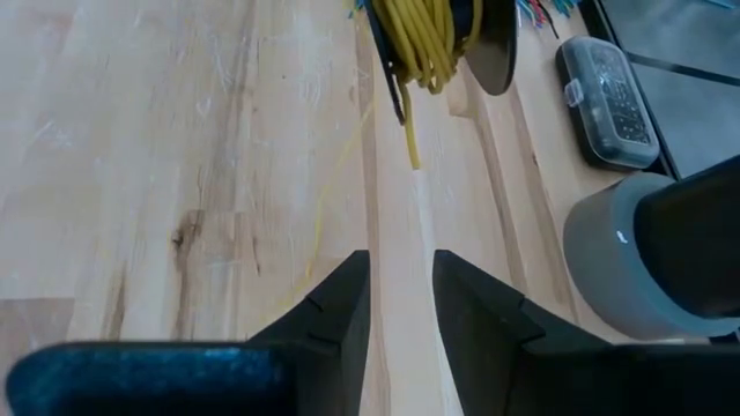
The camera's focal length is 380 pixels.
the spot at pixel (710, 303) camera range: 245 mm.
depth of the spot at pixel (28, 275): 203 mm.
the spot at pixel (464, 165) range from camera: 322 mm.
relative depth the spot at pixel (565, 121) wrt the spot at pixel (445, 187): 76 mm.
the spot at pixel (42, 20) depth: 262 mm.
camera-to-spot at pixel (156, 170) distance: 245 mm.
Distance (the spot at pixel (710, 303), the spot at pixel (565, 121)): 205 mm.
